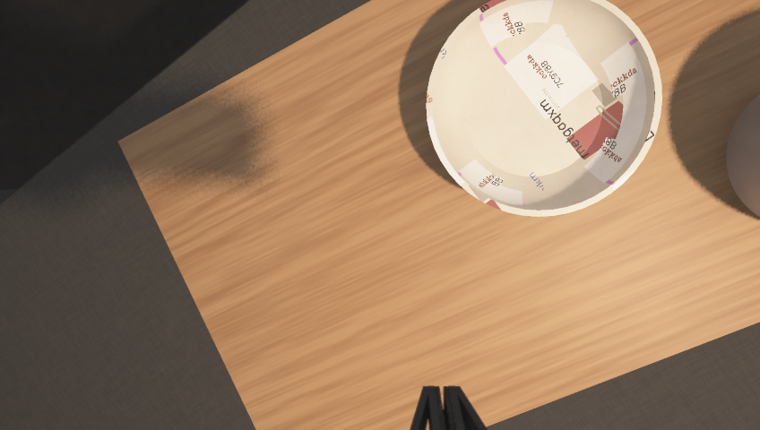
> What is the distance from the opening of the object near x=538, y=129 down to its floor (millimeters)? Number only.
34
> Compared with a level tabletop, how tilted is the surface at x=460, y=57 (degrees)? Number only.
59
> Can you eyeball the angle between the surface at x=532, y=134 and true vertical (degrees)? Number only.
90
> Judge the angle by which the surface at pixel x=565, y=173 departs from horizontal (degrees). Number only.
44
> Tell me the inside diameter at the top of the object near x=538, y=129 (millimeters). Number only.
119
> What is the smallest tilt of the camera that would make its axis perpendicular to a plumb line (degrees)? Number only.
80
